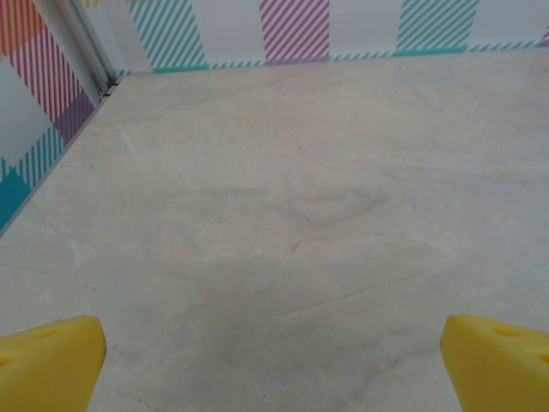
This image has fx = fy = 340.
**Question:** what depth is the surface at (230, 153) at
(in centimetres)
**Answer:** 32.8

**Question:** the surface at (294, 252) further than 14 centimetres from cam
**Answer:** yes

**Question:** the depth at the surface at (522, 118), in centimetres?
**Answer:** 31.0

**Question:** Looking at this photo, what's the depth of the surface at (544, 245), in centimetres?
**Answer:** 22.2

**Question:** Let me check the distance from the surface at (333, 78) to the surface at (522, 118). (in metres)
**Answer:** 0.195

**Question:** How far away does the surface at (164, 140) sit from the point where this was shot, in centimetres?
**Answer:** 35.6

